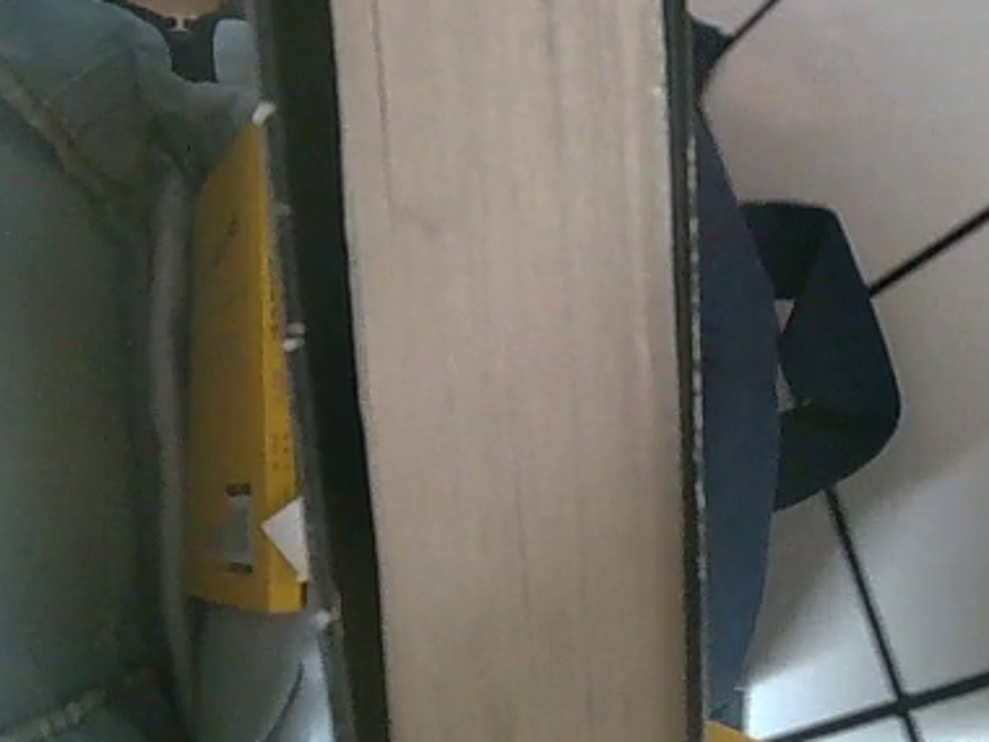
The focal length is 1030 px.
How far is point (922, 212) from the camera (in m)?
0.260
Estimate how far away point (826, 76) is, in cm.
28.9
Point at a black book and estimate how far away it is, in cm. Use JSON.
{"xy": [501, 295], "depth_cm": 5.2}
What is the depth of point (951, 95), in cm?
25.7
